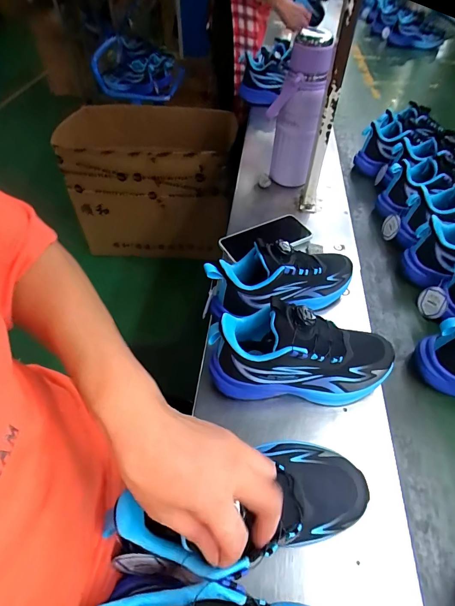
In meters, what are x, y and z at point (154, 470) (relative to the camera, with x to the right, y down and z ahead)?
(-0.046, 0.105, 0.210)

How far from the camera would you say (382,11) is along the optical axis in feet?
5.618

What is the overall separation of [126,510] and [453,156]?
83.1 centimetres

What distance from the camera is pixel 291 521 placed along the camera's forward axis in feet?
0.905

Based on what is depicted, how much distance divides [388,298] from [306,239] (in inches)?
6.76

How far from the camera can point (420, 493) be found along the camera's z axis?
0.379 m

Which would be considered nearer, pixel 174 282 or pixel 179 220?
pixel 179 220

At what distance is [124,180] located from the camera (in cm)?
129.5

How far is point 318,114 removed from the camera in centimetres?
60.2

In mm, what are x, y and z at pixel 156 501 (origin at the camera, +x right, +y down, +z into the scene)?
(-45, 126, 213)

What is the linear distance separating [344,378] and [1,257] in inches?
14.01

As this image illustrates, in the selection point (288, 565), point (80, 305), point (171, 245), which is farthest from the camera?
point (171, 245)

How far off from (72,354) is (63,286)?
60mm

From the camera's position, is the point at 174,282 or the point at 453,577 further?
the point at 174,282

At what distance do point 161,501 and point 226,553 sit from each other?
0.183 ft

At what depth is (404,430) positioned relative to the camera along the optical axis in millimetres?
425

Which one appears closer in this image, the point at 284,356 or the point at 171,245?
the point at 284,356

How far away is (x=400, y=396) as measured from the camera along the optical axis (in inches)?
17.74

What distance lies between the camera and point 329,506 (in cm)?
29.9

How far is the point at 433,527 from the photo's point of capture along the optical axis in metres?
0.359

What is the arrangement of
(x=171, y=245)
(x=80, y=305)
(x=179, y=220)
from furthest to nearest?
(x=171, y=245), (x=179, y=220), (x=80, y=305)

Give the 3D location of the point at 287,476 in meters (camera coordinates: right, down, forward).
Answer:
(0.054, 0.157, 0.303)

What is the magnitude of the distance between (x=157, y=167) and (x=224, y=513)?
126.9cm
